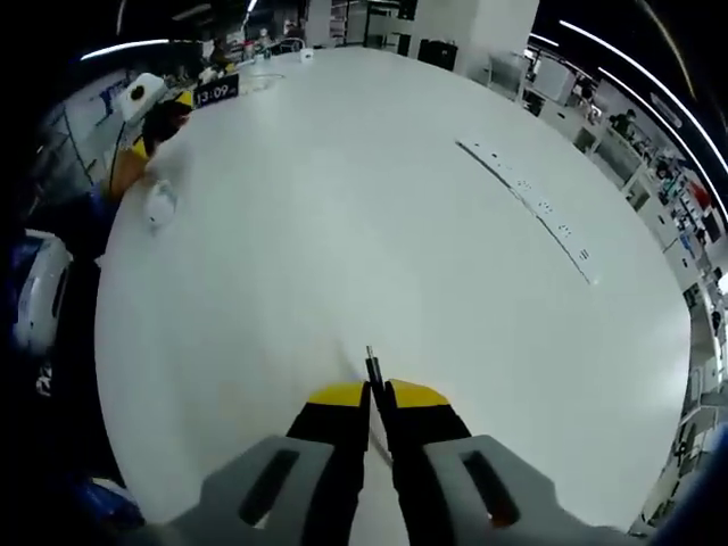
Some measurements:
Prompt: Tell me the distance from the viewpoint to the spot at pixel (378,439). Give it in meters. Digits only.
Response: 0.131

Prompt: What is the direct line distance between the spot at pixel (331,352) and the spot at pixel (554,420)? Give it in meters. Digits only.
Response: 0.201

Prompt: Is the spot at pixel (534,190) less than 0.71 m from the camera?
Response: yes

Prompt: Compute the norm of the vector from the spot at pixel (534,190) to the spot at pixel (378,439). Give it in meters. Digits only.
Response: 0.377

Prompt: Estimate depth: the spot at pixel (373,90). Give it in meters. Digits only.
Response: 0.456

Prompt: Which is nearer to the camera, would you say: the spot at pixel (239,108) or the spot at pixel (331,352)?
Response: spot at pixel (331,352)

Prompt: Tell me how far into the scene the spot at pixel (554,420) sits, measured from the camera. Give it in meters. Digits only.
Response: 0.137

